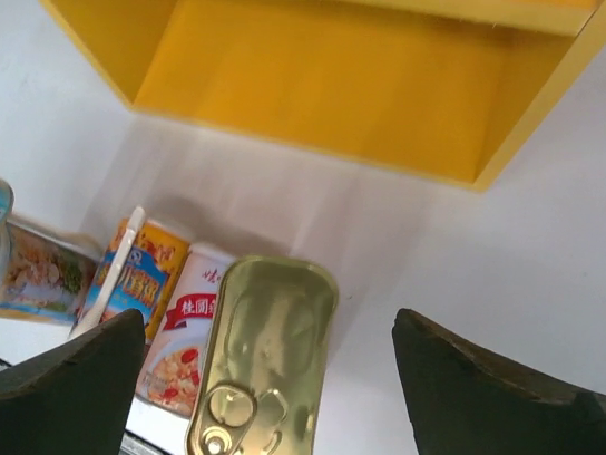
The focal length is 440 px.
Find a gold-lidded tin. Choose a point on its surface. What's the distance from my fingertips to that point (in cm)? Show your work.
Where the fingertips would meet: at (267, 316), depth ≈ 14.9 cm
Gold-lidded tin: at (264, 374), depth ≈ 19.0 cm
Forward = object depth − fingertip depth = 19.0 − 14.9 = 4.1 cm
Right of the fingertips ≈ -0.2 cm
Down from the fingertips ≈ 3.0 cm
Straight-line distance = √(forward² + right² + down²) = √(4.1² + (-0.2)² + 3.0²) = 5.1 cm
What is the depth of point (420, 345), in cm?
12.2
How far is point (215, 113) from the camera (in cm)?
41.1
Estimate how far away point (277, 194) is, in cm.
39.3
